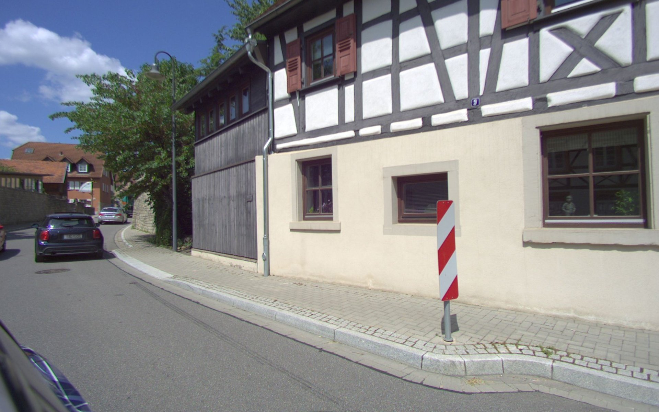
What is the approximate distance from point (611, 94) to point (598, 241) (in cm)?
165

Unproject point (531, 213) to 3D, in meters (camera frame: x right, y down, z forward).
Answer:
(2.54, 0.10, 4.21)

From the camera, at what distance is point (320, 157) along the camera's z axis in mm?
6403

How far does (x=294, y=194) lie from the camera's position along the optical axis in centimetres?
683

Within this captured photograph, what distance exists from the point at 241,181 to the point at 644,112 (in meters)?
7.09

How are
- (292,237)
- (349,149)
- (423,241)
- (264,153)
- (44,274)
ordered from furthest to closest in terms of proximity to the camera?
(44,274) → (264,153) → (292,237) → (349,149) → (423,241)

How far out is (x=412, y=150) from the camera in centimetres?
520

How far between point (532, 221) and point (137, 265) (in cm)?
999

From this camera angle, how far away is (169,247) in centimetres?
1357

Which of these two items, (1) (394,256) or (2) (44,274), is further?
(2) (44,274)

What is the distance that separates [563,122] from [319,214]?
4153 mm

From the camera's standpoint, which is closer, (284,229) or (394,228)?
(394,228)

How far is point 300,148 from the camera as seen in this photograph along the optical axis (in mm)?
6956

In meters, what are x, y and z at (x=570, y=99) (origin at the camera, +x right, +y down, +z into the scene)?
(3.00, -1.25, 4.18)

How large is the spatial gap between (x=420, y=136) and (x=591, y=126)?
2.03 m

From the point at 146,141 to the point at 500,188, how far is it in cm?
1357

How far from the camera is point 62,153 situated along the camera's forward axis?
57231 millimetres

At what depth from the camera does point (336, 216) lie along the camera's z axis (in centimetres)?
615

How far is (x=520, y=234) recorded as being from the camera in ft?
14.1

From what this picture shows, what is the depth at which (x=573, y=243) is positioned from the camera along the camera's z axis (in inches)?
155

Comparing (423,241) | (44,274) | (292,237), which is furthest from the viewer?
(44,274)

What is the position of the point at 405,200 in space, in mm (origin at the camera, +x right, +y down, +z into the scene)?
(1307, -65, 5527)

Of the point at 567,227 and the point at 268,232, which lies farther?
the point at 268,232
